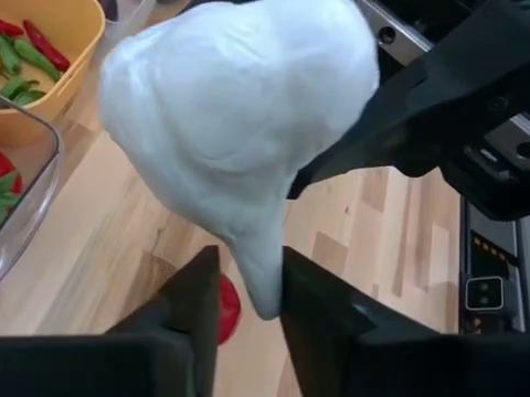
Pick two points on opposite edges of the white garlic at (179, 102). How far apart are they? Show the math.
Real span: about 5.1 cm
Edge pixels: (100, 68), (310, 160)
Span in the image = sqrt((310 - 100)^2 + (160 - 68)^2) = 229 px
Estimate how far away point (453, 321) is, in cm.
45.7
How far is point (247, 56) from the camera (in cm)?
6.8
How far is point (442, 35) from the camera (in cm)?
12.4
